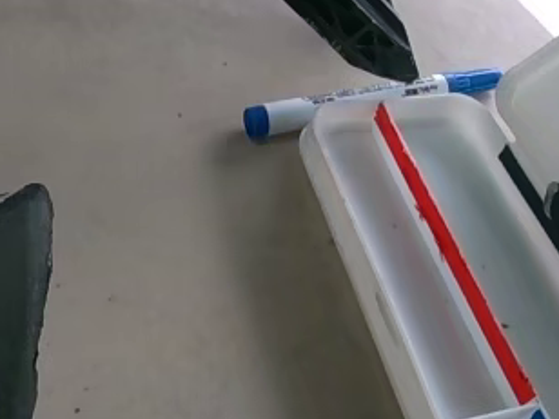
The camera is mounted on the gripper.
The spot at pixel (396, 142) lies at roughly 299 mm from the camera.
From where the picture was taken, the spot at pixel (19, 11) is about 325 mm away.
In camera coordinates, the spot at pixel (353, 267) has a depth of 269 mm.
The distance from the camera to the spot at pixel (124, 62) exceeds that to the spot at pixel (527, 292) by 43 mm.
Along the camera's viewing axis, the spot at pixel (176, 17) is 339 mm out.
